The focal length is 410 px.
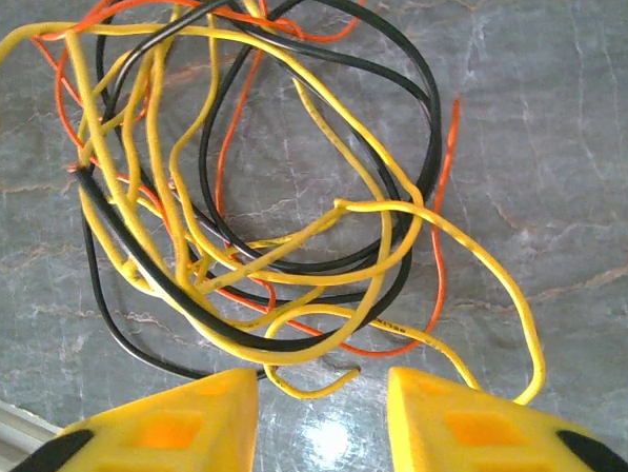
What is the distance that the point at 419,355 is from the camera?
0.490ft

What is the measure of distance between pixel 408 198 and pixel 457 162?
0.83 inches

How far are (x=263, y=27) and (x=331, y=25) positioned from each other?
2.7cm

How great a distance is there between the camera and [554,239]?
13.5 cm

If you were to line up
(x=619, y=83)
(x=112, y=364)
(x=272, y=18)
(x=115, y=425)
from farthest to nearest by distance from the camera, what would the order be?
(x=112, y=364), (x=272, y=18), (x=619, y=83), (x=115, y=425)

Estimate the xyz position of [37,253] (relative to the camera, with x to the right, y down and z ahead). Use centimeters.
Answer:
(-14.0, 0.9, 20.8)

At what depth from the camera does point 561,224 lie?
0.441 ft

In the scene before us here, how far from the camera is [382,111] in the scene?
15.3 cm

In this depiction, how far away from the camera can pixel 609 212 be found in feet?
0.426

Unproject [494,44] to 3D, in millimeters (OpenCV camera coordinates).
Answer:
(63, -67, 140)

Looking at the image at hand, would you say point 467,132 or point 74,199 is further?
point 74,199

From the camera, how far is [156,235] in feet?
0.607

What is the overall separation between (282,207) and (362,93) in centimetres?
5.4

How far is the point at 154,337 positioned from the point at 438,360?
123mm

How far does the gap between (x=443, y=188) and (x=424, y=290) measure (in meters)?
0.037

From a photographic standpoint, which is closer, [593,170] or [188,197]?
[593,170]

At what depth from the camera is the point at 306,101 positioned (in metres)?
0.159

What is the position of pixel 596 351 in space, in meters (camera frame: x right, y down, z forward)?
(0.092, 0.038, 0.131)

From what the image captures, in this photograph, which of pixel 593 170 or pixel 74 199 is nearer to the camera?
pixel 593 170

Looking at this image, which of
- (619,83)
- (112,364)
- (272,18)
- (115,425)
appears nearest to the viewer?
(115,425)

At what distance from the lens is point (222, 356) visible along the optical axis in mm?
175

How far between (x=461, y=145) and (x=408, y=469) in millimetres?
107

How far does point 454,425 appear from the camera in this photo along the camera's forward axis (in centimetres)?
7.0
